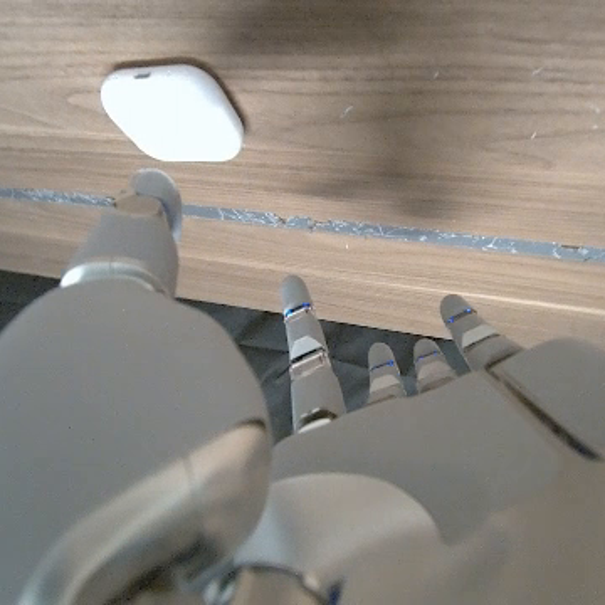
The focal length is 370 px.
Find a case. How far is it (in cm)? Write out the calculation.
Position in the image: (170, 115)
Opposite edges: (172, 63), (172, 162)
Size in the image = 162 - 63 = 99 px
Actual size ≈ 4.9 cm
Distance = focal length * actual size / size in the image = 370 * 4.9 / 99 = 18.3 cm
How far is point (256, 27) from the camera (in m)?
0.139
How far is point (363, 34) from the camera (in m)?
0.134
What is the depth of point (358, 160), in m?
0.198
